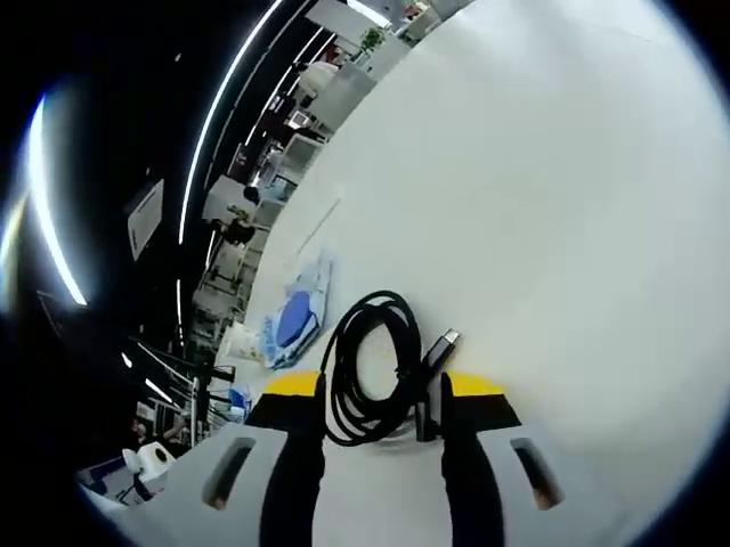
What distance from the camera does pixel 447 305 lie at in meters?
0.143

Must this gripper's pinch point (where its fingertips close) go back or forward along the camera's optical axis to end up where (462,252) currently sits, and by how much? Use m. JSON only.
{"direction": "forward", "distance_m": 0.021}

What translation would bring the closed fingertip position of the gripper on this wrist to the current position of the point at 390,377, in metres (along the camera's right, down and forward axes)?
(-0.002, 0.022, 0.027)

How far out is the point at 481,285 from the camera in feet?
0.420

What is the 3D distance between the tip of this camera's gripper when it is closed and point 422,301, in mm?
50

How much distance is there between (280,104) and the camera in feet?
8.437

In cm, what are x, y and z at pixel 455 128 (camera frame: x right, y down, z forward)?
(7.9, -13.9, 20.4)

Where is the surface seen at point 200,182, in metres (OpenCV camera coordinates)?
(-4.096, -1.936, 4.209)

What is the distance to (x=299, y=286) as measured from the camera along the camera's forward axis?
0.344 m

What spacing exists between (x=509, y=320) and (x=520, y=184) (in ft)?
0.279

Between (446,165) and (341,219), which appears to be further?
(341,219)

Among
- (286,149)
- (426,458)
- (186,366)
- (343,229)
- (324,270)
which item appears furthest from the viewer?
(286,149)

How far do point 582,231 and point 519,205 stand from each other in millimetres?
45

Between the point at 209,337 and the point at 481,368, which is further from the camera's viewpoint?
the point at 209,337

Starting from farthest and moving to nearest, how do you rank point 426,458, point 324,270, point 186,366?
point 186,366 > point 324,270 > point 426,458

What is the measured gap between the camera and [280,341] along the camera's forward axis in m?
0.337

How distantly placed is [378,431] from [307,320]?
194 mm

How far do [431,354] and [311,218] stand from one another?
1.479ft

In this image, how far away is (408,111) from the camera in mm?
320

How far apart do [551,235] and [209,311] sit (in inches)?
231.52

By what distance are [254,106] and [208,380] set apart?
19.594 ft

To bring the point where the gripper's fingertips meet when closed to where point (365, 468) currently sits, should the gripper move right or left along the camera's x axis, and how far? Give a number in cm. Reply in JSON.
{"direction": "left", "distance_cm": 2.0}

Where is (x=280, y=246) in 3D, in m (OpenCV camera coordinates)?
(-0.309, -0.063, 0.722)

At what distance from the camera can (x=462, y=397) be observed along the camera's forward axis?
0.077 metres

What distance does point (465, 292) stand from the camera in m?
0.136

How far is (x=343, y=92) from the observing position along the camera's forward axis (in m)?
1.230

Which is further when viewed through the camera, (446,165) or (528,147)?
(446,165)
